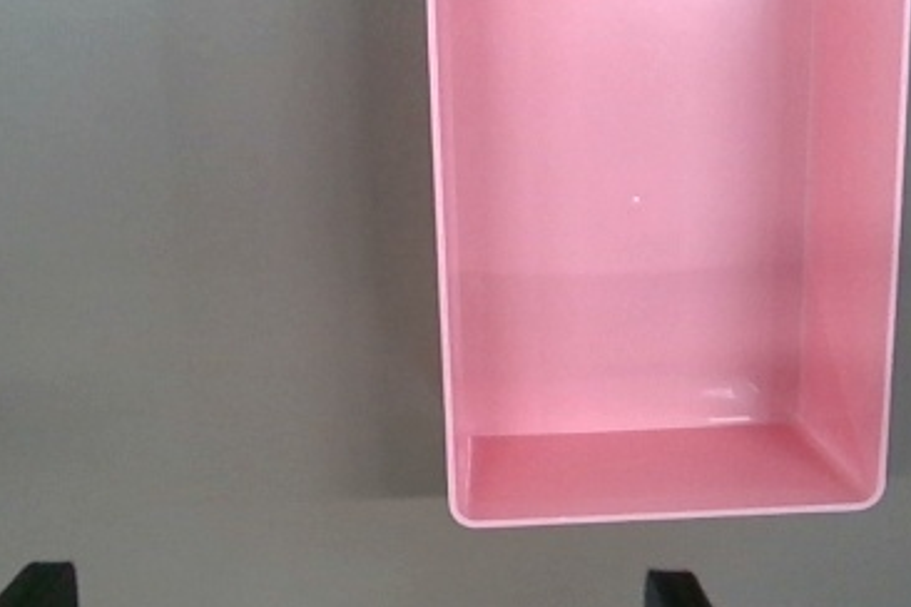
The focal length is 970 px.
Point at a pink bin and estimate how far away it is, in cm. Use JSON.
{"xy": [668, 90], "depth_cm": 58.1}
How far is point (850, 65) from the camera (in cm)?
53.5
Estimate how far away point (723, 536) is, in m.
0.640
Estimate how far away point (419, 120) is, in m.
0.585
